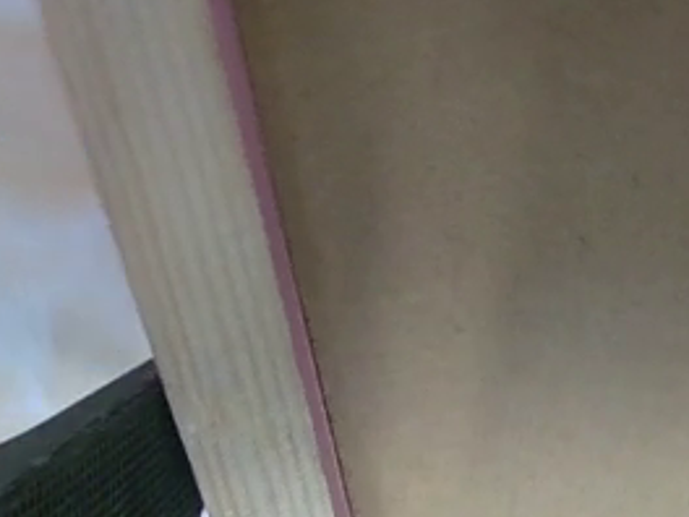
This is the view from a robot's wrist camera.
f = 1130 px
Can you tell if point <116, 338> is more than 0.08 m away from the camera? yep
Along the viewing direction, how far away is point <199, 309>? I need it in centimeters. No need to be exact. roughly 13 cm
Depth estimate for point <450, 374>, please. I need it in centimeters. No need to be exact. roughly 14 cm
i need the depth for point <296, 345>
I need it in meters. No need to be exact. roughly 0.13 m
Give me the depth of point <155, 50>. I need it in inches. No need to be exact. roughly 4 in
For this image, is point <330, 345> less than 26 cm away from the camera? yep
